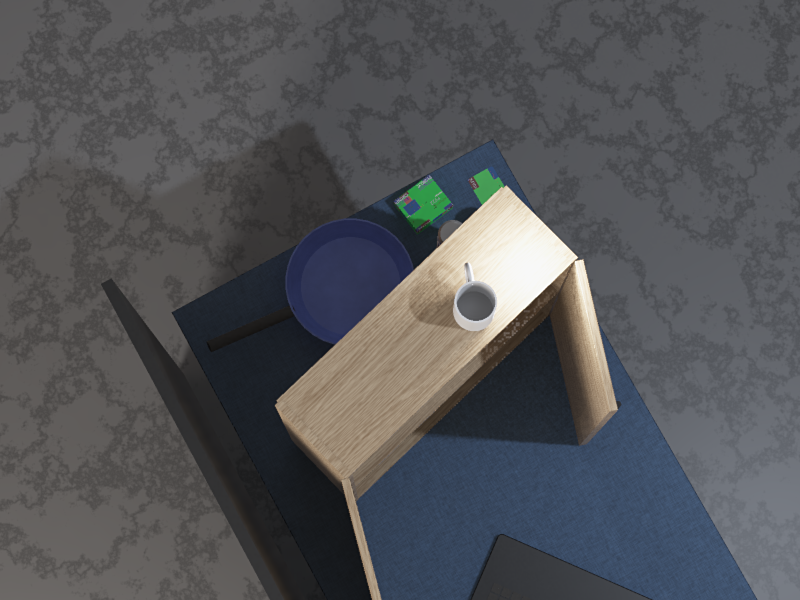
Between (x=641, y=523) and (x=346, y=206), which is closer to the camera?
(x=641, y=523)

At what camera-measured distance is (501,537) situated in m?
3.809

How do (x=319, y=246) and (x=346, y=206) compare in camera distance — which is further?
(x=346, y=206)

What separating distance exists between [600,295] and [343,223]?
96.0 centimetres

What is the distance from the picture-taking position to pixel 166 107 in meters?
4.724

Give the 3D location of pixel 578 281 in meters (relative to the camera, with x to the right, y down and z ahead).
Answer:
(0.286, -0.030, 3.353)

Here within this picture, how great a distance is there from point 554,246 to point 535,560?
72.1 centimetres

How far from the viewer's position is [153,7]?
15.628ft

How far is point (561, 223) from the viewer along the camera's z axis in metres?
4.682

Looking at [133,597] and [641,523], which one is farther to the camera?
[133,597]

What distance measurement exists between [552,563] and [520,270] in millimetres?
705

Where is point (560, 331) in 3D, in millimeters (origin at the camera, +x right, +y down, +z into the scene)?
(289, 57, 3763)

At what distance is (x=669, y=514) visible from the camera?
3.829 meters

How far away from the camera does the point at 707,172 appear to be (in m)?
4.702

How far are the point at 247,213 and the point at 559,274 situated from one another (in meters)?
1.477

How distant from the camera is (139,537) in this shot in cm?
456.3

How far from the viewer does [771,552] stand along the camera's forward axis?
4560 mm

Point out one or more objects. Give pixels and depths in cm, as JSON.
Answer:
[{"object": "pan", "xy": [334, 280], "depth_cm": 389.6}, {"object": "mug", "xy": [474, 303], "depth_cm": 332.8}]
